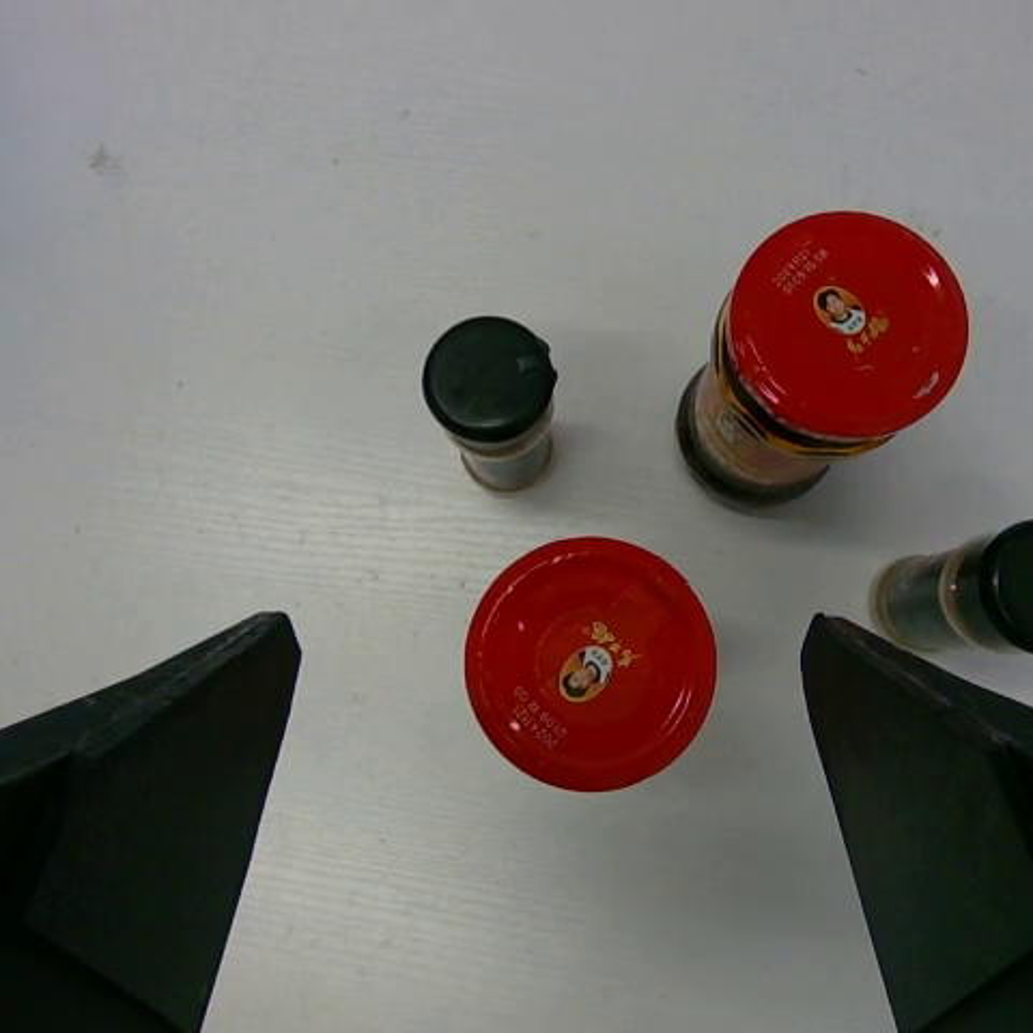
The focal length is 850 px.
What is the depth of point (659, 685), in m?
0.22
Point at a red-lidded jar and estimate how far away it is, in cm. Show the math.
Location: (840, 332)
Edge pixels: (750, 258), (870, 448)
Span in pixels = √((870 − 750)² + (448 − 258)²) = 225 px
True span ≈ 6.1 cm
Depth = focal length × true span ÷ span in pixels = 850 × 6.1 ÷ 225 = 23.0 cm
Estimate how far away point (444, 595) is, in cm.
35.4
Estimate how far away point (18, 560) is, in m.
0.36
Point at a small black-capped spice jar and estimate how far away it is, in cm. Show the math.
Location: (1031, 586)
Edge pixels: (994, 534), (994, 648)
Span in pixels = 648 − 534 = 114 px
True span ≈ 3.5 cm
Depth = focal length × true span ÷ span in pixels = 850 × 3.5 ÷ 114 = 26.1 cm
